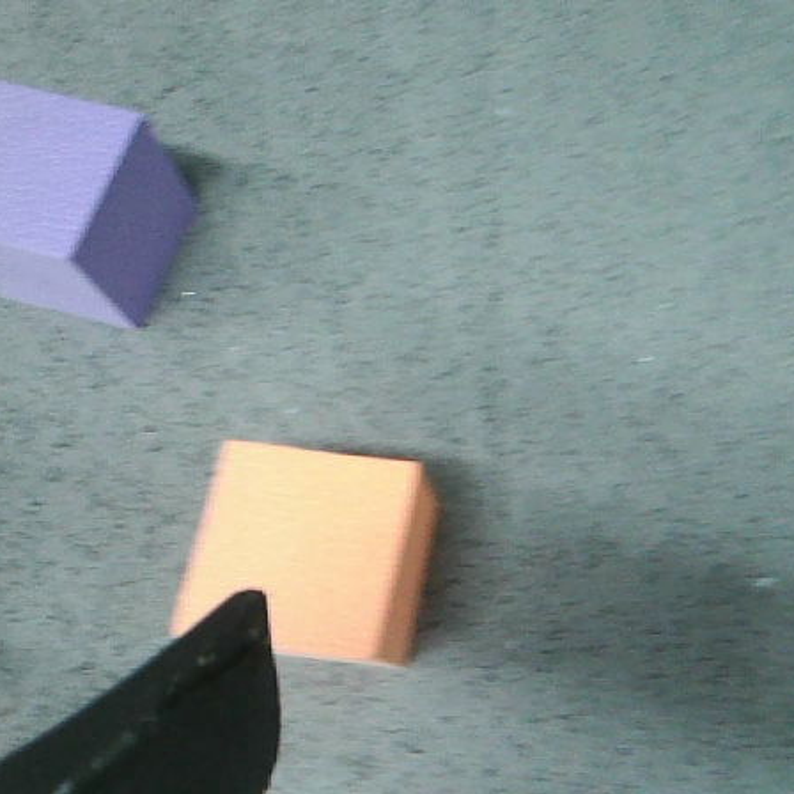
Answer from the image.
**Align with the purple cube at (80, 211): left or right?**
left

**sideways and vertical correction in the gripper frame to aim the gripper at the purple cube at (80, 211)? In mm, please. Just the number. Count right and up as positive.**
[-154, 28]

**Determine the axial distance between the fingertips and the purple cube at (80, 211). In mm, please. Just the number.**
200

